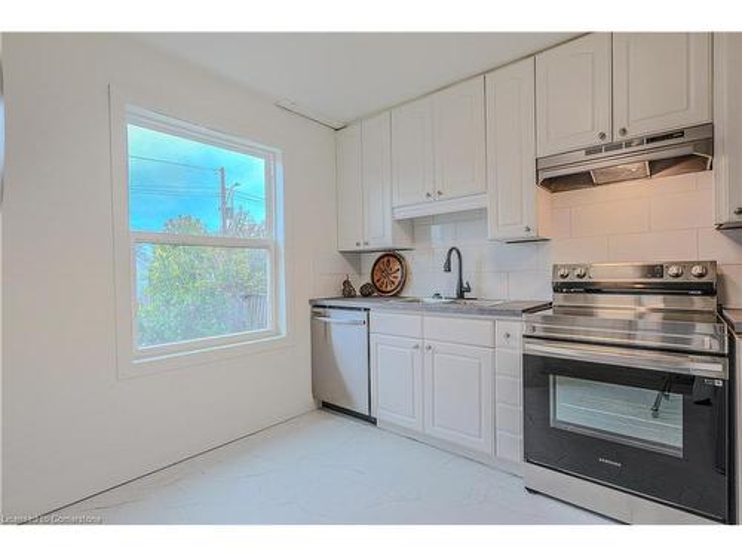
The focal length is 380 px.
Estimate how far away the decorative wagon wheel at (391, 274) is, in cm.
315.4
